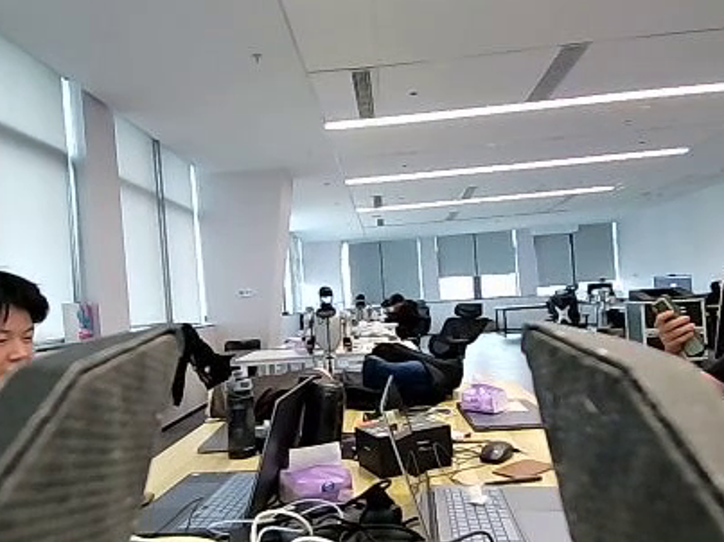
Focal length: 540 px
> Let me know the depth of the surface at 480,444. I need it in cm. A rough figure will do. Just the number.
135
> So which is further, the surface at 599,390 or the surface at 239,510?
surface at 239,510
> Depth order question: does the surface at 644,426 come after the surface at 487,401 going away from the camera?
nope
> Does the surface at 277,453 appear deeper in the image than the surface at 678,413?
yep
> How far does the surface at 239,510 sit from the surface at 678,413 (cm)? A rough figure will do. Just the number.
100
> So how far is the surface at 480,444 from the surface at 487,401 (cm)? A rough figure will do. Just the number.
28
